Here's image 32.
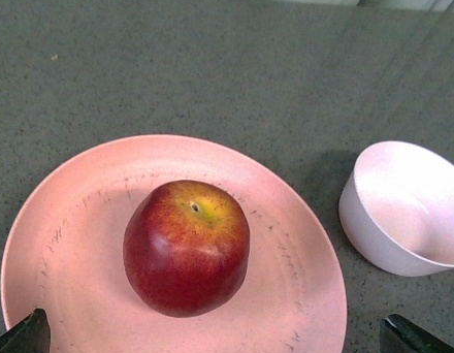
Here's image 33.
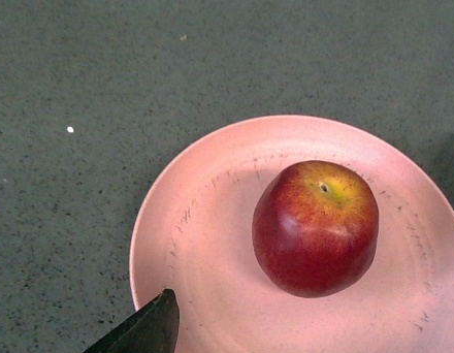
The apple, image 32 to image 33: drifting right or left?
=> Right.
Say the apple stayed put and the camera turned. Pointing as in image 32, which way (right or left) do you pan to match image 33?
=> Left.
